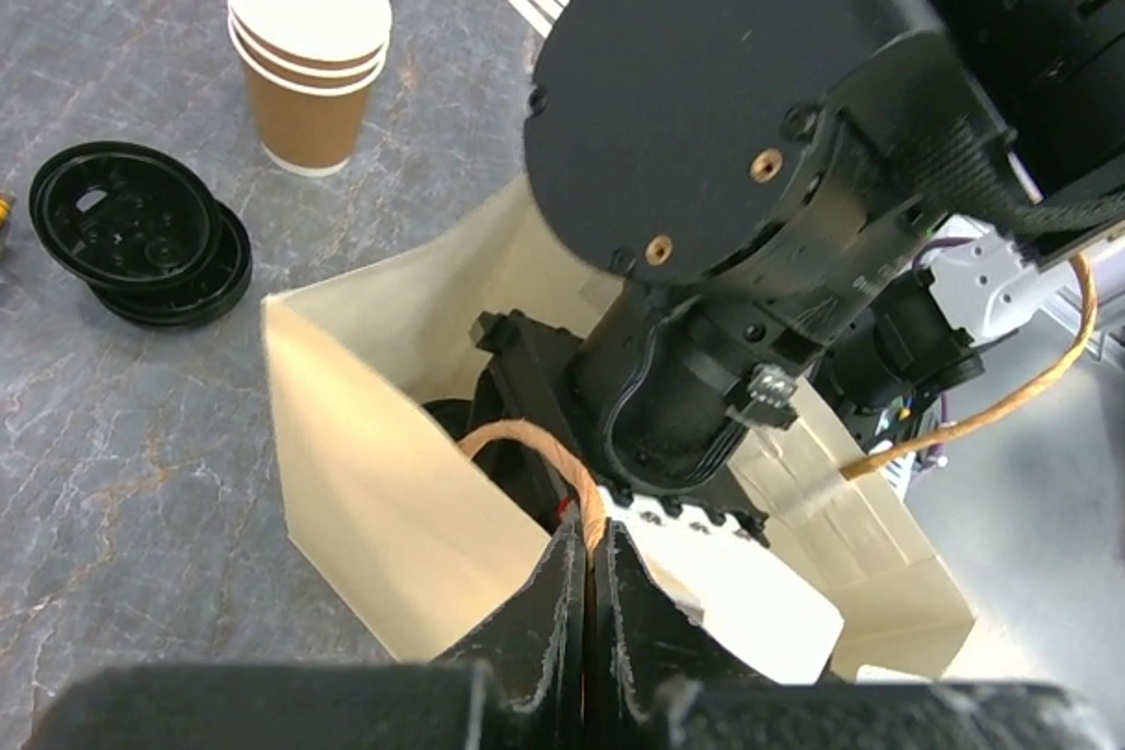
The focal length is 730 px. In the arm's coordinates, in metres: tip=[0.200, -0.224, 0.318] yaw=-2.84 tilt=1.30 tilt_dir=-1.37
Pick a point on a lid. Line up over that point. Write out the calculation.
Lid: at (312, 28)
Where the gripper would land: (416, 679)
Gap right in the picture ~ -0.105 m
Gap up in the picture ~ 0.335 m
Picture right, in the arm's axes = (cos(yaw), sin(yaw)) = (cos(-2.84), sin(-2.84)) = (-0.955, -0.297)
Picture up, in the arm's axes = (-sin(yaw), cos(yaw)) = (0.297, -0.955)
Move = gap right * picture right + gap up * picture up = -0.105 * (-0.955, -0.297) + 0.335 * (0.297, -0.955) = (0.200, -0.289) m
New position = tip + move = (0.200, -0.224) + (0.200, -0.289) = (0.400, -0.513) m
Distance to move = sqrt(0.200**2 + (-0.289)**2) = 0.351 m
Lined up to begin with (within 0.02 m)? 0.351 >= 0.02, so no
